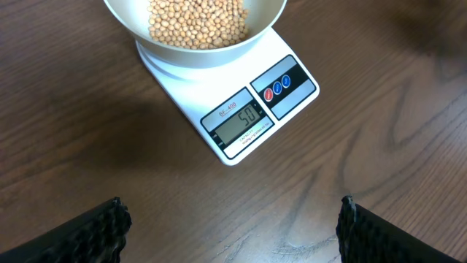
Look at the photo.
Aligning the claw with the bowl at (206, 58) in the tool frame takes 0.9 inches left and 1.6 inches up.
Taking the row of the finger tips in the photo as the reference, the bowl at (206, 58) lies above it.
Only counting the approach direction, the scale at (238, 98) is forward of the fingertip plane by 7.4 inches.
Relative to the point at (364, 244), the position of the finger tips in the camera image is higher.
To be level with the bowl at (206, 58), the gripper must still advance 5.4 inches.
